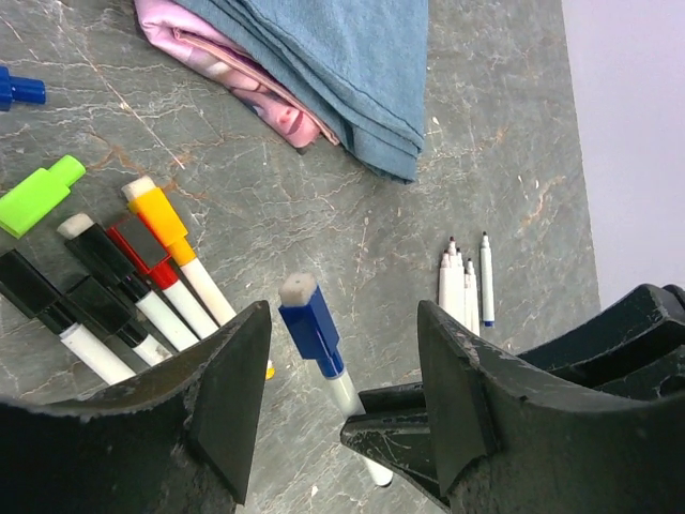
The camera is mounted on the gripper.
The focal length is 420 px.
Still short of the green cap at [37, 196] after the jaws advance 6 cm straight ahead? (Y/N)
N.

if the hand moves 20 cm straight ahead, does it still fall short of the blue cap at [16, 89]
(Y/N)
N.

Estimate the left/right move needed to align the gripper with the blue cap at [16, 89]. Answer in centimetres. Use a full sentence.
The side offset from the fingertips to the blue cap at [16, 89] works out to 11.7 cm left.

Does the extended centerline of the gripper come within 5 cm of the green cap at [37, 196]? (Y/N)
N.

